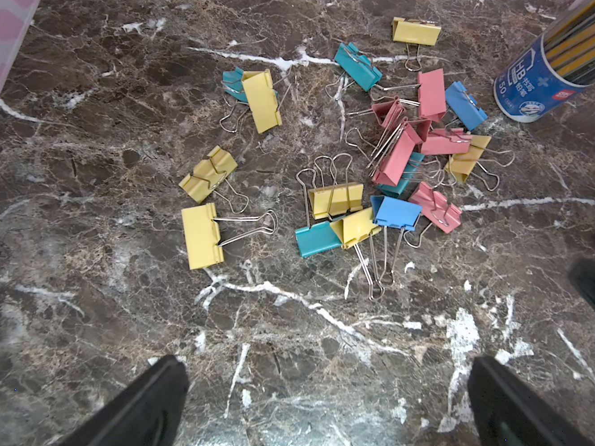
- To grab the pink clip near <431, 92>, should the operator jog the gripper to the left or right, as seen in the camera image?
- right
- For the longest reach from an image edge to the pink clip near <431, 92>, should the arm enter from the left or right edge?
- left
